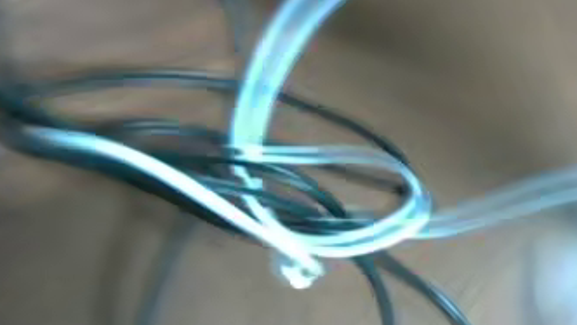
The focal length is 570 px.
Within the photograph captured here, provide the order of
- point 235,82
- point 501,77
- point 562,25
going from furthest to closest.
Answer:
point 562,25 > point 501,77 > point 235,82

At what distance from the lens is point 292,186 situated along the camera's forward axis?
0.929ft

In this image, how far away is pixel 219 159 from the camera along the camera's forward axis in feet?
0.898

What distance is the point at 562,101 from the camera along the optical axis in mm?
412

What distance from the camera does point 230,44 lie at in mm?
305

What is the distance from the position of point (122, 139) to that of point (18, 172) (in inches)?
1.66

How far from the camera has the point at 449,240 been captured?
309mm

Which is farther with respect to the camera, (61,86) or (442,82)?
(442,82)

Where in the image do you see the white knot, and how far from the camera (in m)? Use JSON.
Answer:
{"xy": [292, 268], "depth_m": 0.264}

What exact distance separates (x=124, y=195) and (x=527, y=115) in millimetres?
280

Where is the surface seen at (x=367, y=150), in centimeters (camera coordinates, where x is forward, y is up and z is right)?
(31.3, 0.7, 4.4)

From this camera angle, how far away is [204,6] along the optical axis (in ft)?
1.014

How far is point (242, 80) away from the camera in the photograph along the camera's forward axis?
29.8 centimetres

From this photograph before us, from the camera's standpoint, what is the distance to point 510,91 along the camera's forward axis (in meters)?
0.389

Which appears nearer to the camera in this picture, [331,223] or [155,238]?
[155,238]

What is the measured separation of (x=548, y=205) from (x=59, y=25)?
0.299 m

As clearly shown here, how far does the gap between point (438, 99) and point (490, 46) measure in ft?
0.277

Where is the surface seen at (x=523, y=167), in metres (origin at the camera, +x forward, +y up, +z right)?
(0.362, -0.003, 0.158)
